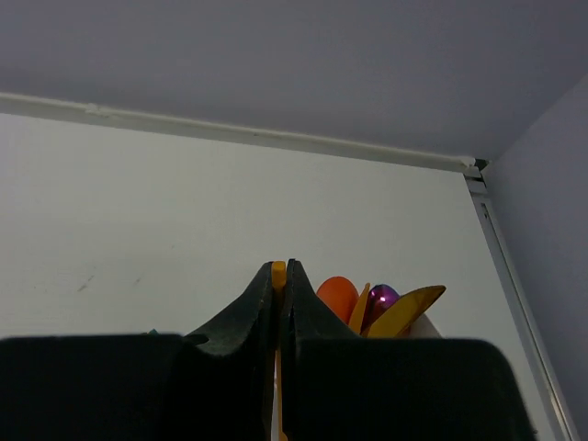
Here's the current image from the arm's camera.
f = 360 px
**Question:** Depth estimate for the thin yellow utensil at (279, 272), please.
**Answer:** 12.8 centimetres

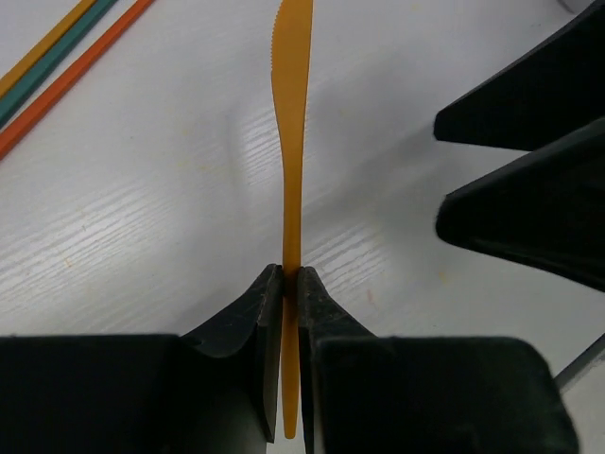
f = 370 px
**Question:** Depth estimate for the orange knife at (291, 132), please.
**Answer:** 13.8 centimetres

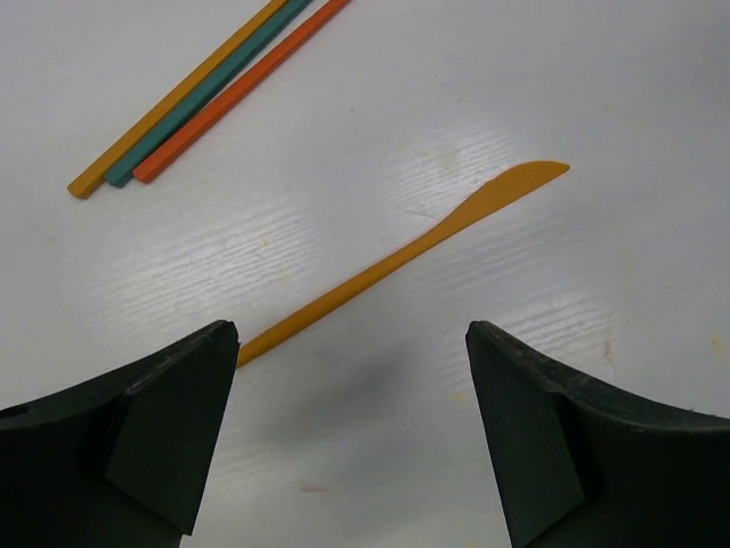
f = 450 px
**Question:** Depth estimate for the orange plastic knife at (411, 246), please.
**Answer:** 20.0 centimetres

